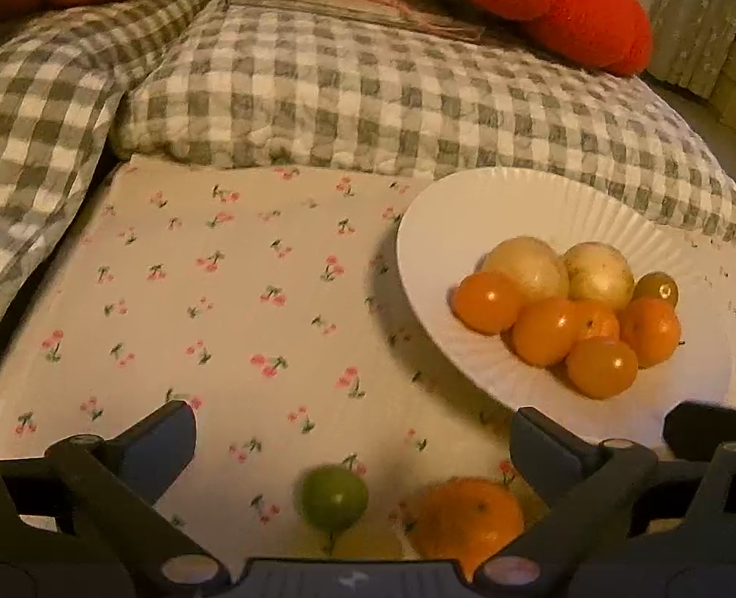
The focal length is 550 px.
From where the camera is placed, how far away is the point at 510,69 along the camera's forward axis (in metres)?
0.43

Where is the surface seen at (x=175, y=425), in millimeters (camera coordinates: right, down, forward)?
(-47, 32, 127)

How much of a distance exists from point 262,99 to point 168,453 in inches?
11.18

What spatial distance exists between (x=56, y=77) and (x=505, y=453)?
0.34 meters

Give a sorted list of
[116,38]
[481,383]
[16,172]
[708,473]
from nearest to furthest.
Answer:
[708,473] < [481,383] < [16,172] < [116,38]

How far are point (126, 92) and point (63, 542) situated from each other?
0.37 meters

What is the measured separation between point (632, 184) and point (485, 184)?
0.541 ft

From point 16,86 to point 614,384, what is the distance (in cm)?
38.7

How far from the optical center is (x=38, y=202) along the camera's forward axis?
0.26 meters

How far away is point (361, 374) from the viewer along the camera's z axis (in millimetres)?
272

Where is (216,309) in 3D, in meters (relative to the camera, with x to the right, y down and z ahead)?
(-0.080, 0.006, 0.282)

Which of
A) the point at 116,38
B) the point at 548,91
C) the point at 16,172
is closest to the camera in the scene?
the point at 16,172

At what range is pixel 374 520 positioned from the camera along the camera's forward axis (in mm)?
219

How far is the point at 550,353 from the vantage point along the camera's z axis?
0.858 feet

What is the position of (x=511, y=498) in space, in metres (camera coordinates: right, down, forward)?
(0.058, 0.080, 0.203)

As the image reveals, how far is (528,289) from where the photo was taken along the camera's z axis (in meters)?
0.28

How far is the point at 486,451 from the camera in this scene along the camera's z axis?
9.94 inches

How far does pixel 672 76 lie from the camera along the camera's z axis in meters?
1.89

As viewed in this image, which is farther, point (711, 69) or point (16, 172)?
point (711, 69)

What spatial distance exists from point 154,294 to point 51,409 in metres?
0.09

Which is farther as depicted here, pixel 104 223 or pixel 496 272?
pixel 104 223

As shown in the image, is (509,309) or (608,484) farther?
(509,309)

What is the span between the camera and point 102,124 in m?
0.29
